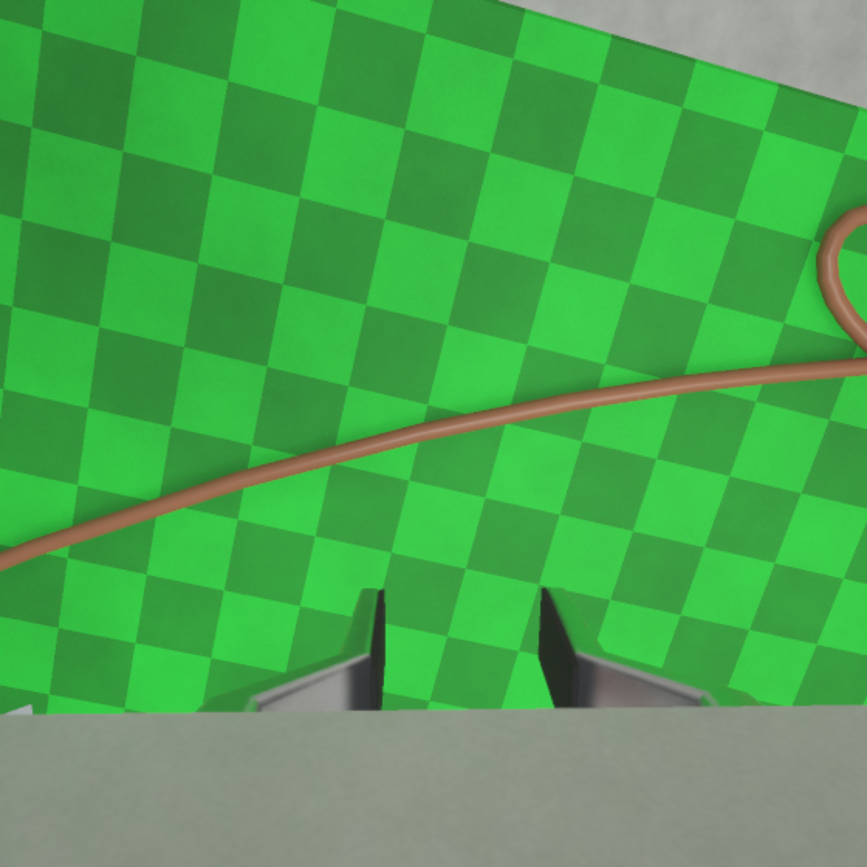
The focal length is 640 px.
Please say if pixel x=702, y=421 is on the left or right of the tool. To center on pixel x=702, y=421, the arm must translate right.
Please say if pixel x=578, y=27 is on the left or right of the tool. To center on pixel x=578, y=27, the arm must translate right.
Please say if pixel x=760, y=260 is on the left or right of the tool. To center on pixel x=760, y=260, the arm must translate right.
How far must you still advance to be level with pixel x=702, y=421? The forward distance from the fingertips along the gripper's pointing direction to pixel x=702, y=421 is 10.1 cm.
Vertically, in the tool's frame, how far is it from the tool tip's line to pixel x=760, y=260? From the hand camera's perspective, pixel x=760, y=260 is offset from the gripper centerline by 7.6 cm up.
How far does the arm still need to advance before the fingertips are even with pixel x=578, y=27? The forward distance from the fingertips along the gripper's pointing direction to pixel x=578, y=27 is 10.4 cm.
